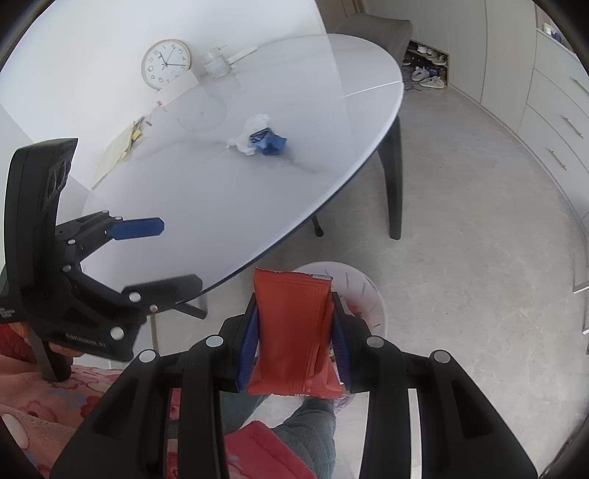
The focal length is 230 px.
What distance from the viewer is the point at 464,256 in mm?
813

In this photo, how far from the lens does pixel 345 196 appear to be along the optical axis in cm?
112.9

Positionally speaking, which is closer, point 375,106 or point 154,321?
point 375,106

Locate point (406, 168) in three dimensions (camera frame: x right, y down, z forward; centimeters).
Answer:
(62.2, -41.0, 109.1)

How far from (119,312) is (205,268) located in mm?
188

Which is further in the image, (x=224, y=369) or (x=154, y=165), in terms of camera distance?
(x=154, y=165)

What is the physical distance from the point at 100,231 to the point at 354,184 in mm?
1156

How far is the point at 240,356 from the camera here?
0.07 meters

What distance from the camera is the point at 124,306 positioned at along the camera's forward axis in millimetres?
91

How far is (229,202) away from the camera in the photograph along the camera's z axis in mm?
310

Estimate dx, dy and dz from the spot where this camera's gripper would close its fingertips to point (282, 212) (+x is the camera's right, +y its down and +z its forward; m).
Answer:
(-0.015, -0.073, 0.142)

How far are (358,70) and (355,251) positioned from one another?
750 mm

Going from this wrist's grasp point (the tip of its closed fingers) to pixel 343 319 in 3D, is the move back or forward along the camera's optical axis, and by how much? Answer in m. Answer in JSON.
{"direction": "back", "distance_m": 0.033}

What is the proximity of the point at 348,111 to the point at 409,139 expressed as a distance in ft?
3.71

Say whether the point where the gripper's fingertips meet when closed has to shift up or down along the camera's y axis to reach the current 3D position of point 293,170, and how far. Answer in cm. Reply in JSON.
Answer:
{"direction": "up", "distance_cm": 13.4}

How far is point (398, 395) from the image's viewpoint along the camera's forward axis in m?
0.05

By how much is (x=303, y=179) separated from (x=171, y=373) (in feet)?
0.86

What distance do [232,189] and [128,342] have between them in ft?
0.89

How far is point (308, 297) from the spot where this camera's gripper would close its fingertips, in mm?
25

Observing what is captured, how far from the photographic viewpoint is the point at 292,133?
0.34m

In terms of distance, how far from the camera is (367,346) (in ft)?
0.24

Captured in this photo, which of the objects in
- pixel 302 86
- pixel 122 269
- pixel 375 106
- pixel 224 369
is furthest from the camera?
pixel 302 86

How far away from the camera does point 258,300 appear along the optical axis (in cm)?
11.0

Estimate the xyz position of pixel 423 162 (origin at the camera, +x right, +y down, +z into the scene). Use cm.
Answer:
(73.4, -45.4, 107.3)

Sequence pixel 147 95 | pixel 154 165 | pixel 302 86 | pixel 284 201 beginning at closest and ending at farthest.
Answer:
pixel 284 201
pixel 302 86
pixel 154 165
pixel 147 95

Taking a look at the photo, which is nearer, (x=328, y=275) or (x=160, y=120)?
(x=328, y=275)

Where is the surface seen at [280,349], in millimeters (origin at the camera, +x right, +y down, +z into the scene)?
(-6, 52, 104)
